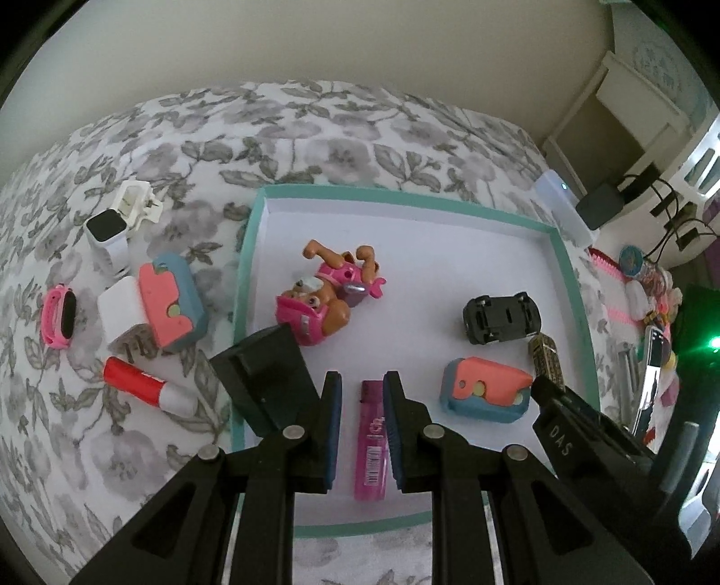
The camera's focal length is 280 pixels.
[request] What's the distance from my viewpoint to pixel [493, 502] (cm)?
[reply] 6.1cm
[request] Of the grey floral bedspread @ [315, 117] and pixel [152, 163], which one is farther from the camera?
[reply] the grey floral bedspread @ [315, 117]
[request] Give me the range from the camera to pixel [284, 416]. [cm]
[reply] 12.8cm
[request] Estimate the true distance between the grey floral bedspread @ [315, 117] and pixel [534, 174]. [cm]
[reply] 31.9cm
